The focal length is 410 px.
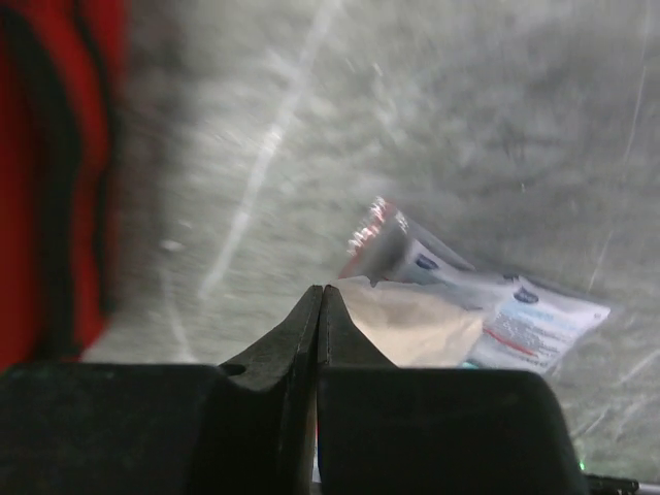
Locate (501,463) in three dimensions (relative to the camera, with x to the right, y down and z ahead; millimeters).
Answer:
(12, 16, 29)

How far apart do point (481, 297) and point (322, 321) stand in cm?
10.3

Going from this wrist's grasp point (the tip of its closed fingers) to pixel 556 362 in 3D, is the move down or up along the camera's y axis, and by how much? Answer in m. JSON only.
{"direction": "down", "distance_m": 0.043}

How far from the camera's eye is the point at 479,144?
16.2 centimetres

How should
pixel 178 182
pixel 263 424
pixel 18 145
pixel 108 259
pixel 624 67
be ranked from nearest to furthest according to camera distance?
pixel 263 424, pixel 18 145, pixel 624 67, pixel 178 182, pixel 108 259

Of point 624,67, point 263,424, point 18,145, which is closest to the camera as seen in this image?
point 263,424

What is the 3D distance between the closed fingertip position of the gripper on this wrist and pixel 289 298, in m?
0.060

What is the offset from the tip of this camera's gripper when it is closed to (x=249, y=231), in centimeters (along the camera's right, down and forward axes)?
(-3.6, -2.5, 3.9)

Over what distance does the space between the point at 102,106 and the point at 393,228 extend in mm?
120

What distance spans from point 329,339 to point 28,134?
102 mm

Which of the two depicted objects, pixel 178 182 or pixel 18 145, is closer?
pixel 18 145

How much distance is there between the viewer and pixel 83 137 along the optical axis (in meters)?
0.120

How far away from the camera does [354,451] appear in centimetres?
2.9

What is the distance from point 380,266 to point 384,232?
0.018 m

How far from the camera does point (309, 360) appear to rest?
8.2 centimetres

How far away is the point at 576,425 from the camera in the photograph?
9.26 inches

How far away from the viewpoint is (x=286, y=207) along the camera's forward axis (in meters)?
0.181

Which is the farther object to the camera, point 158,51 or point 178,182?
point 178,182

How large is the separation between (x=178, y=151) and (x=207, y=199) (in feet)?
0.078

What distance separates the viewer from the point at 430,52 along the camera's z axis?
147mm

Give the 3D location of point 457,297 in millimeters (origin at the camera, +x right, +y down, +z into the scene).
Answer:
(54, 24, 183)

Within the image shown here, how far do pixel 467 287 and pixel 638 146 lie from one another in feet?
0.285

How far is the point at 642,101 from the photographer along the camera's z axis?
0.490 feet

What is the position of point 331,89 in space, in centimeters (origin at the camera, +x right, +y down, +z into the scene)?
(-0.2, -6.0, 15.6)

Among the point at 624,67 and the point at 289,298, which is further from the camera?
the point at 289,298

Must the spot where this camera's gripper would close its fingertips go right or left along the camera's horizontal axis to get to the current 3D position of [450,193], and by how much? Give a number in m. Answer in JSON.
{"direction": "right", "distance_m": 0.053}

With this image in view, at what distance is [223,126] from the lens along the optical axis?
0.166 metres
